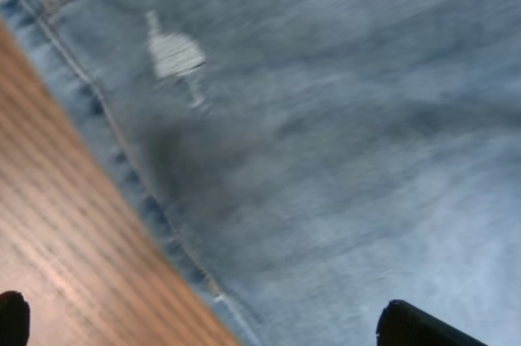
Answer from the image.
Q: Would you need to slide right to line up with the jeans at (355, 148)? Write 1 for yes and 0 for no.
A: 1
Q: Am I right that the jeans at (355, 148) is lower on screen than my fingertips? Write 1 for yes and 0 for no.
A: 0.
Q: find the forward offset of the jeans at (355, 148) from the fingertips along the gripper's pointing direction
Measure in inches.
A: 3.3 in forward.
